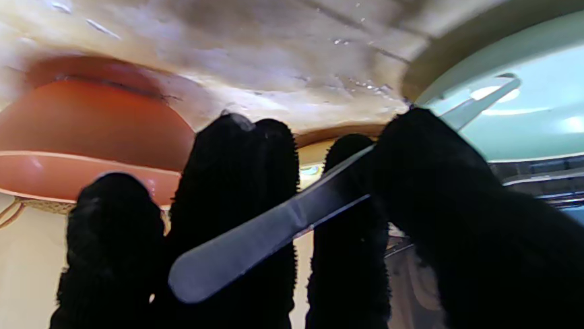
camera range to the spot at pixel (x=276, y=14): 108 mm
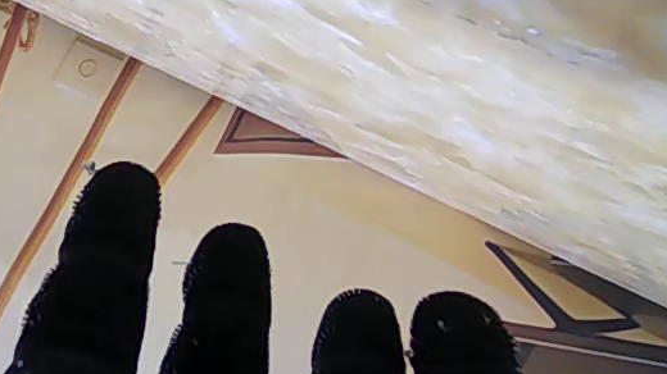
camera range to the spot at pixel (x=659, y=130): 208 mm
